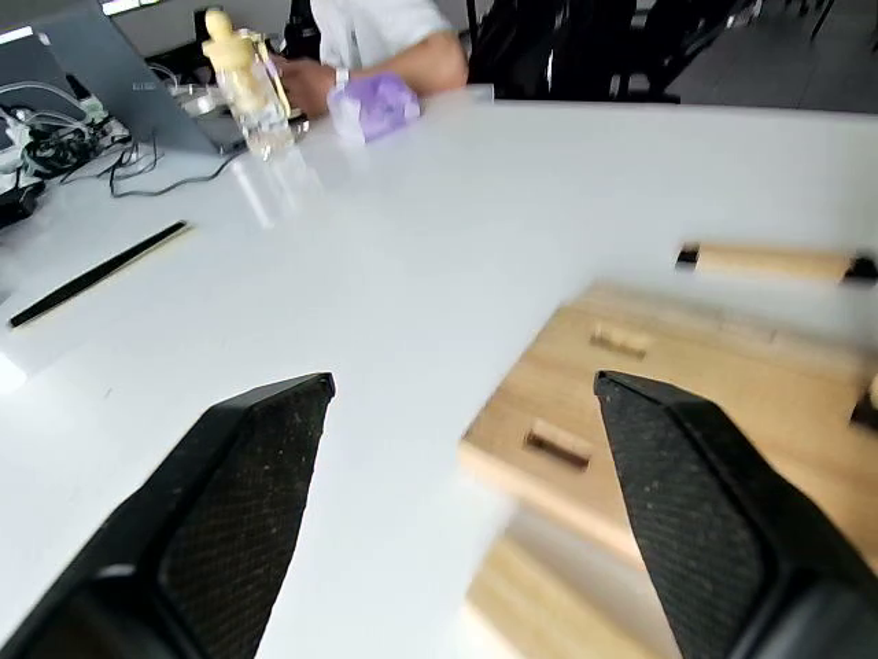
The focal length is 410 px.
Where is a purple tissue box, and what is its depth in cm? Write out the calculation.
Location: (373, 106)
Edges: (334, 121), (411, 89)
Size in pixels = sqrt((411 - 334)^2 + (121 - 89)^2) = 83 px
True size ≈ 14.5 cm
Distance = focal length * true size / size in pixels = 410 * 14.5 / 83 = 71.6 cm
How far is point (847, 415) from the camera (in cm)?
21.7
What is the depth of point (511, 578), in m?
0.187
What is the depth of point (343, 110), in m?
0.685
